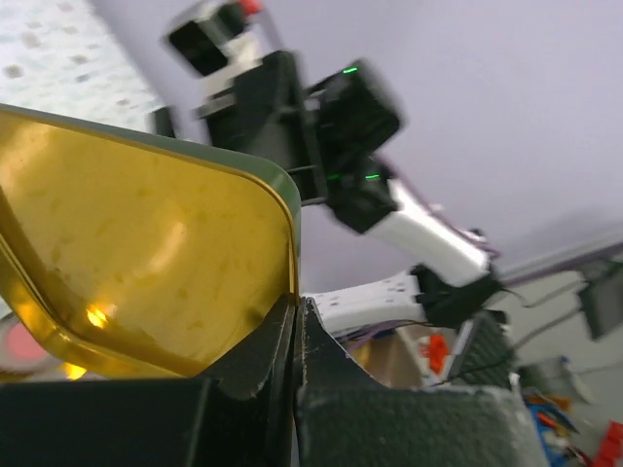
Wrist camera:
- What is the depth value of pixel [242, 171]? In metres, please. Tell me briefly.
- The range from the camera to pixel [242, 171] is 0.114 m.
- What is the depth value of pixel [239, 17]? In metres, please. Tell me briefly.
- The range from the camera to pixel [239, 17] is 0.278 m.
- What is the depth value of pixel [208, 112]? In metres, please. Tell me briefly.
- The range from the camera to pixel [208, 112] is 0.301 m.
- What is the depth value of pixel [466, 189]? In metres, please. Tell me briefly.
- The range from the camera to pixel [466, 189] is 0.750 m.
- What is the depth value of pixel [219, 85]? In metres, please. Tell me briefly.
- The range from the camera to pixel [219, 85] is 0.302 m.
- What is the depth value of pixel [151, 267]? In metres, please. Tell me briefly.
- The range from the camera to pixel [151, 267] is 0.145 m.
